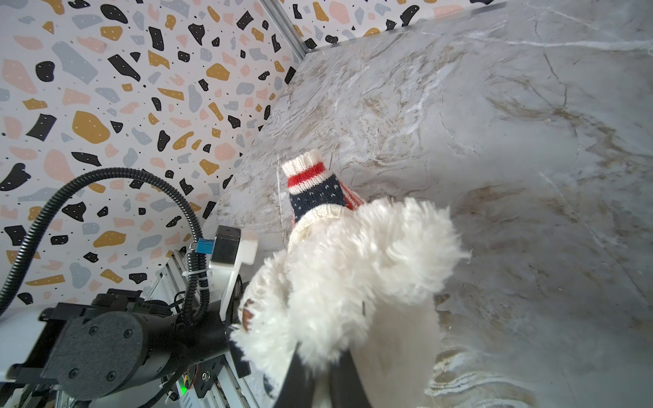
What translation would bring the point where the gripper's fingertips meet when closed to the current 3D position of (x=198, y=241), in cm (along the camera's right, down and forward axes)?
(-13.3, -0.9, 15.6)

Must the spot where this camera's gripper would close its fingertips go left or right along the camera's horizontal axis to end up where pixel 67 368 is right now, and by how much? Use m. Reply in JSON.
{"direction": "left", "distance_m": 0.191}

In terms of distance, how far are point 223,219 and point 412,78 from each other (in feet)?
1.742

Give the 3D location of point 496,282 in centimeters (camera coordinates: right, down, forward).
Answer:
(18.3, 7.9, 24.1)

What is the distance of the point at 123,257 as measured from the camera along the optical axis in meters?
0.613

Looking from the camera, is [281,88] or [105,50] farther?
[281,88]

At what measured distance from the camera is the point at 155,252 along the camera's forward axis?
0.657m

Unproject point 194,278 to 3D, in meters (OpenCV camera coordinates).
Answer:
(-0.137, 0.078, 0.248)

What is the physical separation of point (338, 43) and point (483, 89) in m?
0.467

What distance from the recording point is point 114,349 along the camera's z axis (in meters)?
0.183

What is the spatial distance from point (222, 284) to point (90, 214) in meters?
0.533

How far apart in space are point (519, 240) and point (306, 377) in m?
0.280

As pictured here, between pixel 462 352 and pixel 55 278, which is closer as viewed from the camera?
pixel 462 352

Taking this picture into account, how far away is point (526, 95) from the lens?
0.303 m

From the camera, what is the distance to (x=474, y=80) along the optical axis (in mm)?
356

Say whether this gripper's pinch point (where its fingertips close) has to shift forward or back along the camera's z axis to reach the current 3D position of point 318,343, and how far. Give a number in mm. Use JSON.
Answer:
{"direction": "back", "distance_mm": 23}

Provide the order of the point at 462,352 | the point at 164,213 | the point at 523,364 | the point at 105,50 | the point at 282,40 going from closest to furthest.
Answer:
the point at 523,364, the point at 462,352, the point at 105,50, the point at 164,213, the point at 282,40

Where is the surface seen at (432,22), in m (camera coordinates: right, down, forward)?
(0.227, -0.339, 0.467)

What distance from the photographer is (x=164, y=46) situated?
0.567 m

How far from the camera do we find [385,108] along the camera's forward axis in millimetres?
439

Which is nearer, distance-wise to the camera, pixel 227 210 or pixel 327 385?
pixel 327 385

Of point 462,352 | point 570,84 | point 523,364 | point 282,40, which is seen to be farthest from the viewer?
point 282,40

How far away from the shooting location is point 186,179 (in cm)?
66.5

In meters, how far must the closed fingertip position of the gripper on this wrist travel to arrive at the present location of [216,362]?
0.418

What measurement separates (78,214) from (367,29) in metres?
0.824

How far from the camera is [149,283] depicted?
668 mm

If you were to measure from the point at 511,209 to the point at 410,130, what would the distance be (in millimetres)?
185
